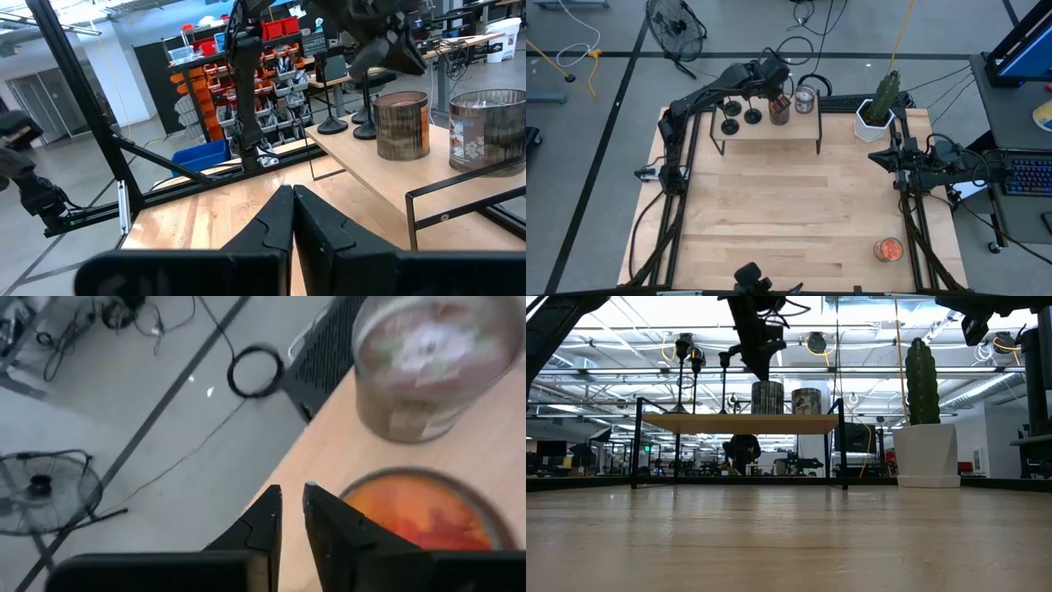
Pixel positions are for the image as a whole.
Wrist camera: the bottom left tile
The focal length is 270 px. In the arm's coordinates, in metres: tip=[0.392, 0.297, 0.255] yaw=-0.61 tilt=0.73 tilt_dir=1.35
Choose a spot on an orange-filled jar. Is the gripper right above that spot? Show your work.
Orange-filled jar: at (415, 511)
Spot straight below the gripper: (323, 511)
Offset right in the image ≈ 0.063 m
Offset up in the image ≈ -0.003 m
Image right, in the arm's axes = (cos(yaw), sin(yaw)) = (cos(-0.61), sin(-0.61)) = (0.820, -0.573)
Image up, in the arm's axes = (-sin(yaw), cos(yaw)) = (0.573, 0.820)
Move = offset right · image right + offset up · image up = 0.063 · (0.820, -0.573) + (-0.003) · (0.573, 0.820) = (0.050, -0.039) m
Target = tip + move = (0.392, 0.297) + (0.050, -0.039) = (0.442, 0.258) m
Distance to move = √(0.050² + (-0.039)²) = 0.063 m
Lined up (within 0.02 m)? 0.063 ≥ 0.02, so no
